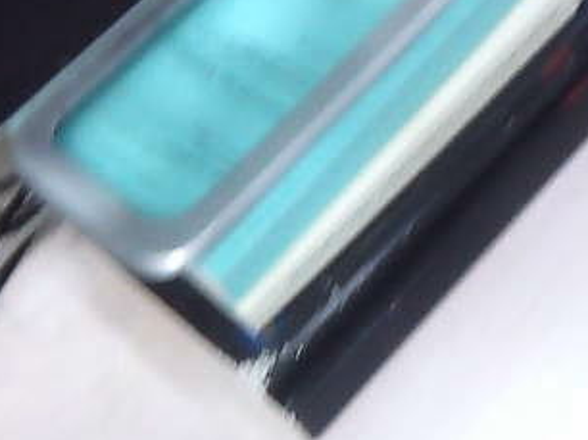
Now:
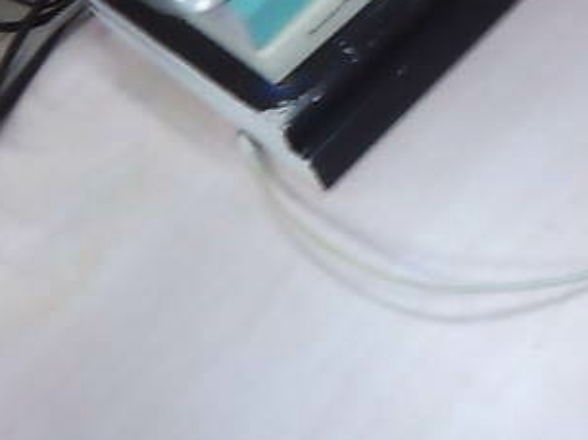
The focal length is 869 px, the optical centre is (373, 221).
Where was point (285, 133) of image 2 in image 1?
[266, 387]
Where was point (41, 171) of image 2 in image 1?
[5, 407]
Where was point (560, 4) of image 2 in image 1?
[562, 220]
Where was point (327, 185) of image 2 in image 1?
[313, 436]
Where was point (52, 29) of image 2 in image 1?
[21, 239]
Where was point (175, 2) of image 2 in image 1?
[146, 261]
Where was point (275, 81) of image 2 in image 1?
[256, 330]
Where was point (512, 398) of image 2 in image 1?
out of view
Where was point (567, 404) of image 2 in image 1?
out of view
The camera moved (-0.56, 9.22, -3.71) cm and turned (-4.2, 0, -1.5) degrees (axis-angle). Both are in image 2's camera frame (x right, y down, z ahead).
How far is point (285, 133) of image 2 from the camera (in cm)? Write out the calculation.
Same point in image 1: (266, 387)
Lens distortion: small
Without the rotation = (266, 387) rotated by (4.2, 0, 1.5) degrees = (264, 319)
Shift in y = 319 - 133 = 186 px
Pixels from centre = 319 - 221 = 98 px
Depth = (focal length * move down - pixels from centre * move ahead) / shift = (869 * 9.22 - 98 * (-3.71)) / 186 = (8012.18 - (-363.58)) / 186 = 8375.76 / 186 = 45.0 cm
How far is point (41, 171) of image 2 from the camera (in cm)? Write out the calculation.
Same point in image 1: (5, 407)
Lens distortion: small
Without the rotation = (5, 407) rotated by (4.2, 0, 1.5) degrees = (6, 332)
Shift in y = 332 - 171 = 161 px
Pixels from centre = 332 - 221 = 111 px
Depth = (focal length * move down - pixels from centre * move ahead) / shift = (869 * 9.22 - 111 * (-3.71)) / 161 = (8012.18 - (-411.81)) / 161 = 8423.99 / 161 = 52.3 cm
